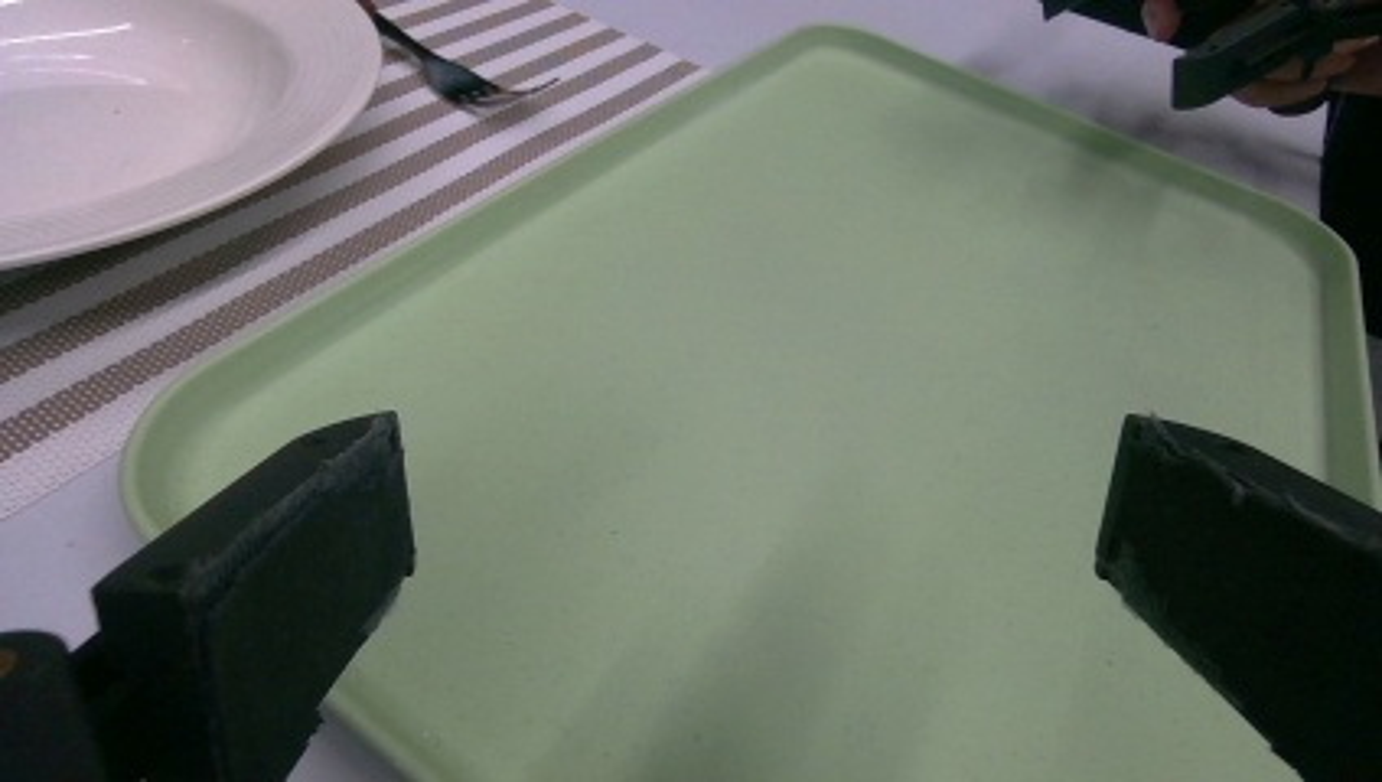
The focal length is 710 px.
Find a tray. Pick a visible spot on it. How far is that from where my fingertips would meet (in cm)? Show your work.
Where the fingertips would meet: pixel (751, 438), depth ≈ 11.4 cm
Tray: pixel (849, 356), depth ≈ 22.3 cm
Forward = object depth - fingertip depth = 22.3 - 11.4 = 10.9 cm
Right of the fingertips ≈ 4.0 cm
Down from the fingertips ≈ -1.8 cm
Straight-line distance = √(forward² + right² + down²) = √(10.9² + 4.0² + (-1.8)²) = 11.7 cm
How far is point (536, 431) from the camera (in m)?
0.185
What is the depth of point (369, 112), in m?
0.274
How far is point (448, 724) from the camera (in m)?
0.137
